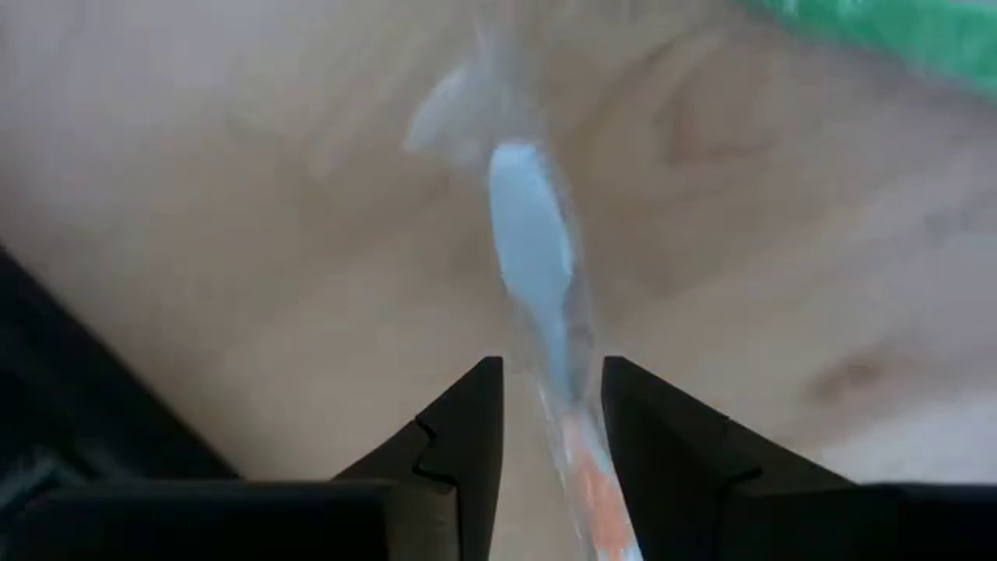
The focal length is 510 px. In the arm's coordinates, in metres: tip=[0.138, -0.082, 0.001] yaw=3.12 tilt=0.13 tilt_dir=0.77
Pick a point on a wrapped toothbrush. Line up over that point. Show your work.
Wrapped toothbrush: at (536, 281)
Spot straight below the gripper: (549, 347)
Error right in the picture ≈ -0.003 m
Error up in the picture ≈ 0.017 m
Picture right, in the arm's axes = (cos(yaw), sin(yaw)) = (cos(3.12), sin(3.12)) = (-1.000, 0.022)
Picture up, in the arm's axes = (-sin(yaw), cos(yaw)) = (-0.022, -1.000)
Move = error right · picture right + error up · picture up = -0.003 · (-1.000, 0.022) + 0.017 · (-0.022, -1.000) = (0.003, -0.017) m
New position = tip + move = (0.138, -0.082) + (0.003, -0.017) = (0.141, -0.099) m
Distance to move = √(0.003² + (-0.017)²) = 0.017 m
Lined up to begin with (within 0.02 m)? 0.017 < 0.02, so yes
